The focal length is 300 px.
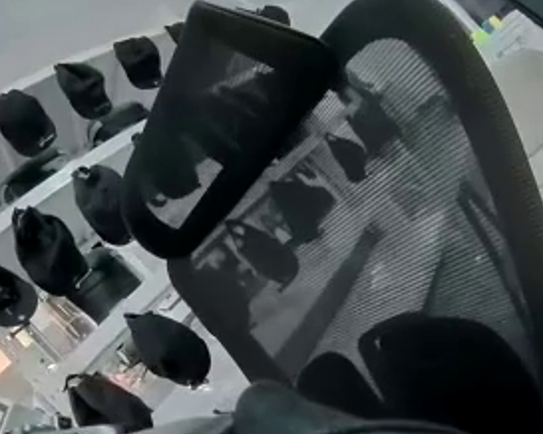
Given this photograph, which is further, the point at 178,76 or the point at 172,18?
the point at 172,18

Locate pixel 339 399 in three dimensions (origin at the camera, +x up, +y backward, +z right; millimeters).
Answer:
(-238, -349, 95)

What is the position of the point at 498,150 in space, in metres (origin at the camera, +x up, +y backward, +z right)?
(0.058, -0.212, 0.179)

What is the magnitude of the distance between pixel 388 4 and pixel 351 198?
181mm

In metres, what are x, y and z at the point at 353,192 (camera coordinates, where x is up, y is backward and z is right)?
(0.026, -0.302, 0.082)

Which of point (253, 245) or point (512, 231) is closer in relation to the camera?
point (512, 231)

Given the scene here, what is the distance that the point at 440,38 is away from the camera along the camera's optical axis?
21.8cm

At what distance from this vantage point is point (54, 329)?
0.641 metres

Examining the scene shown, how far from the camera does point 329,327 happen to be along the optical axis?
350 millimetres

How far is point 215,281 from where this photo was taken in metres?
0.455

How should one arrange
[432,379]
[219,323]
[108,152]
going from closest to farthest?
[432,379] → [219,323] → [108,152]

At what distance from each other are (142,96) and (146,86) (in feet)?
0.657

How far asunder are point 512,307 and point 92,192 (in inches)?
34.67

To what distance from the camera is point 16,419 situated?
20.3 cm

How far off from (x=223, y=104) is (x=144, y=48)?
3.209 feet

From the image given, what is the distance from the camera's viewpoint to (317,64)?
250 mm

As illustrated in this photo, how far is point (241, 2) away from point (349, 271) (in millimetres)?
3535

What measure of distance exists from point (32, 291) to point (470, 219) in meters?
0.841

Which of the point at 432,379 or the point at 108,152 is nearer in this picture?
the point at 432,379

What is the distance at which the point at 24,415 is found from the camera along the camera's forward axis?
21.4 cm

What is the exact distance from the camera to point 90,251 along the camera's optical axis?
90.6cm

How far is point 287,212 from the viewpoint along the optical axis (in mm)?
359

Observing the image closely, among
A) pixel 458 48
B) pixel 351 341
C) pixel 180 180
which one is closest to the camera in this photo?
pixel 458 48
